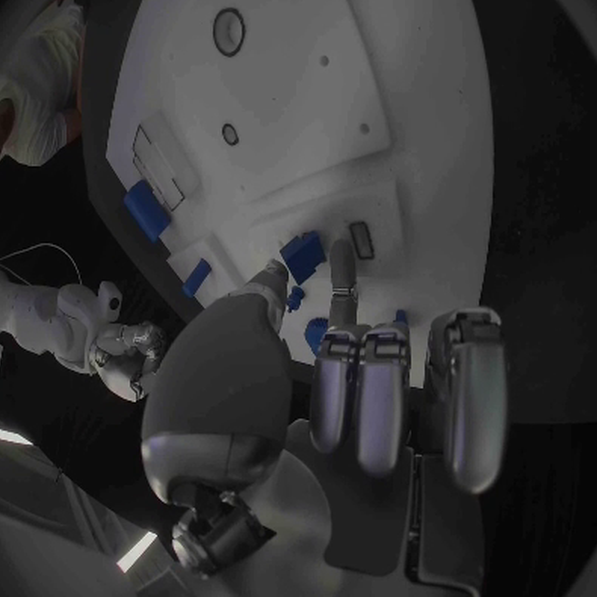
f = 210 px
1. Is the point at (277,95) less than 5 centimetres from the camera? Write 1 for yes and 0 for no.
0
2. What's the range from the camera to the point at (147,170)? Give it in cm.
Approximately 14.8 centimetres.
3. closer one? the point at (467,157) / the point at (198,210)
The point at (467,157).
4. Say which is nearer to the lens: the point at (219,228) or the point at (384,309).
The point at (384,309).
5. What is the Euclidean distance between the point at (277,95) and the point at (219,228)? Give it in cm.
Approximately 11.8 centimetres.
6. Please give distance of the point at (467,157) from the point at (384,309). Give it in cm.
Approximately 10.6 centimetres.
